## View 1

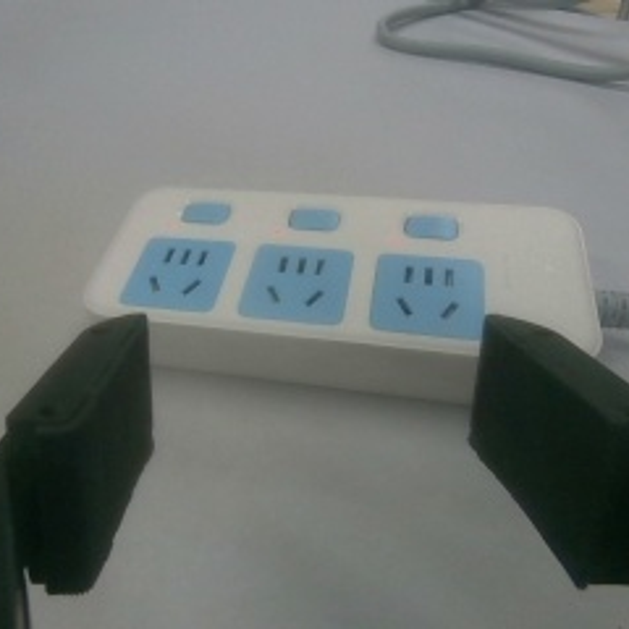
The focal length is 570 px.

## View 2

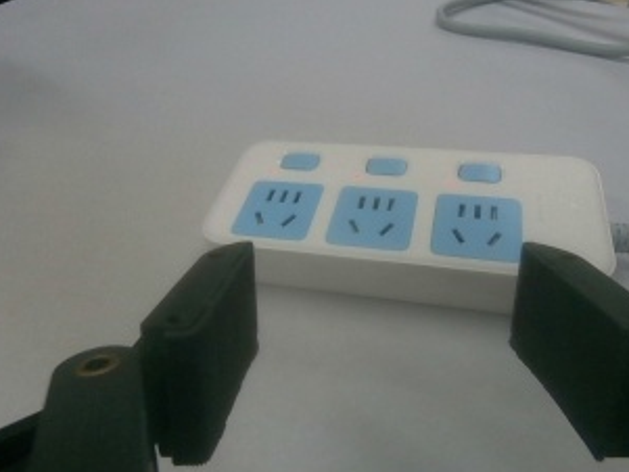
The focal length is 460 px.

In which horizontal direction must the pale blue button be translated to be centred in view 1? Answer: left
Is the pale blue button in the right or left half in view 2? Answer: right
